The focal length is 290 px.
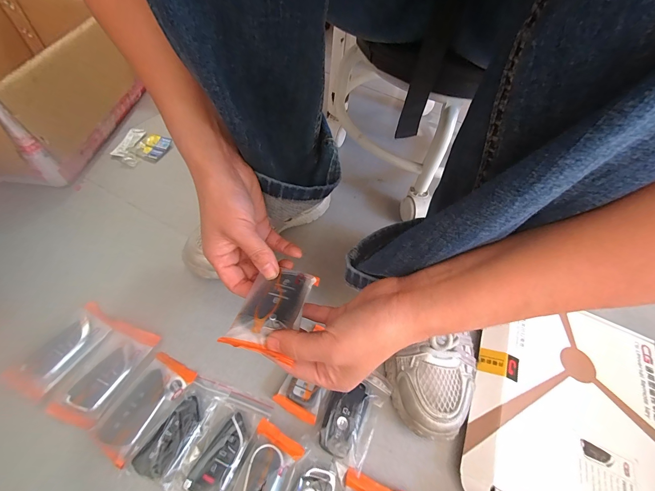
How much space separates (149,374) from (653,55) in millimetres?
438

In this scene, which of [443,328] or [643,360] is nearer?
[443,328]

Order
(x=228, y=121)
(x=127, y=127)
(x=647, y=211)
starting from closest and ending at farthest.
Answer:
(x=647, y=211) < (x=228, y=121) < (x=127, y=127)

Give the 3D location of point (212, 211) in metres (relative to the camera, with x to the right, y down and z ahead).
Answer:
(-0.093, -0.027, 0.236)

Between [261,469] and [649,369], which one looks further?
[649,369]

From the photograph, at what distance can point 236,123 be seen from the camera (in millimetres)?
222

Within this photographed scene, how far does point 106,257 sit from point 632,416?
697 mm

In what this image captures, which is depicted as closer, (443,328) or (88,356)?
(443,328)

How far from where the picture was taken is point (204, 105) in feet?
0.778

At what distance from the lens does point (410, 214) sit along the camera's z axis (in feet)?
1.557

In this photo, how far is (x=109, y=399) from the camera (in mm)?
306

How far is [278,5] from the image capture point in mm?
174

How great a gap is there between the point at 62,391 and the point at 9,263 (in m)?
0.232

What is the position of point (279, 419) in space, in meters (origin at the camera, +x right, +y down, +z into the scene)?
(-0.053, 0.192, 0.322)

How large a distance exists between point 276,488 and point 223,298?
0.710 feet

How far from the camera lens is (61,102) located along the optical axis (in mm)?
426

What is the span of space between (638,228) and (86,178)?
2.182 feet

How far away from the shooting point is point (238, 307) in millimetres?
385

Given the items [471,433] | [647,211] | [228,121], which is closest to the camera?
[647,211]

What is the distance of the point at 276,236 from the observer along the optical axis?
29.5cm

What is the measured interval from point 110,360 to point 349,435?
10.82 inches

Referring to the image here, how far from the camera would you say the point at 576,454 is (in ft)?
1.003

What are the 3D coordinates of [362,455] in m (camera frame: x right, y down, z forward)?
(0.036, 0.214, 0.298)
